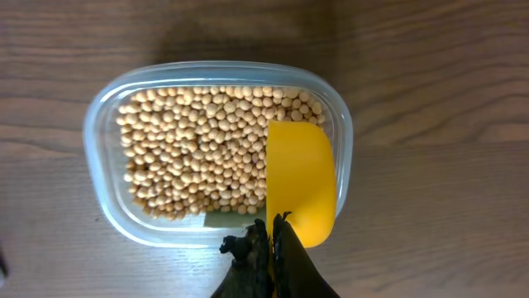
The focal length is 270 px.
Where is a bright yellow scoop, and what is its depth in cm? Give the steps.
Pixel: (300, 162)
Endpoints: (267, 184), (335, 184)
Size in the image = 335 - 267 = 68 px
Real size ≈ 3.1 cm
Depth = focal length × real size / size in the image = 270 × 3.1 / 68 = 12.3 cm
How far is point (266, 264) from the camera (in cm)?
7.0
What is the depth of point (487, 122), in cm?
24.6
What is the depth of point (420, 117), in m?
0.241
